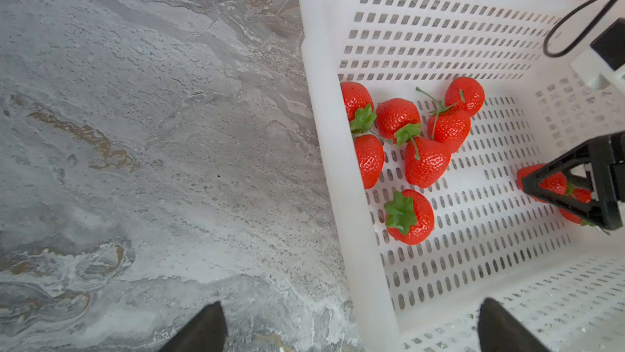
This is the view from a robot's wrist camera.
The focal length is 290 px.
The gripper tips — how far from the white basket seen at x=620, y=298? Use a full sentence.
From the fingertips, the distance to the white basket seen at x=620, y=298 comes to 24.2 centimetres.
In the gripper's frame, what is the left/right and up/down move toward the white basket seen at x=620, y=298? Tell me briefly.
The gripper should go 20.2 centimetres right and 10.3 centimetres down.
